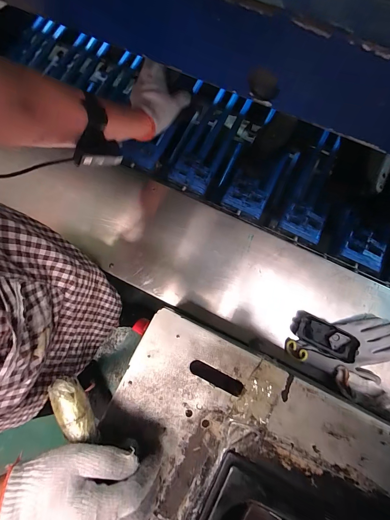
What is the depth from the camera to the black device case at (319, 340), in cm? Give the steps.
Edges: (290, 327), (355, 358)
Real span across the line of sight ≈ 13.7 cm
Apparent span = √((355 - 290)² + (358 - 327)²) = 72 px
Focal length ≈ 270 px
Depth = focal length · real span / apparent span = 270 · 13.7 / 72 = 51.4 cm
